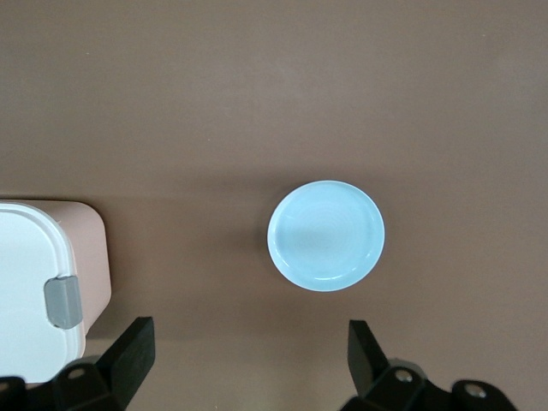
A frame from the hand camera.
<question>Range to point (376,92)? Roughly is fine.</question>
<answer>about 0.49 m</answer>
<question>Does point (300,325) appear closer to the camera than point (356,99) in this picture? Yes or no?</question>
<answer>no</answer>
<question>Give the depth of point (467,48) relative to the camera. Roughly is fine.</question>
<answer>about 0.48 m</answer>
<question>Point (349,80) is how far from the camera? Roughly is fine.</question>
<answer>about 0.49 m</answer>
<question>For point (253,69) and point (228,362), whose distance to the camera is larger?</question>
<answer>point (228,362)</answer>
<question>How far would I have to move to get from point (467,48) to point (228,362) in a straight line? Roughly is fine.</question>
<answer>about 0.65 m</answer>
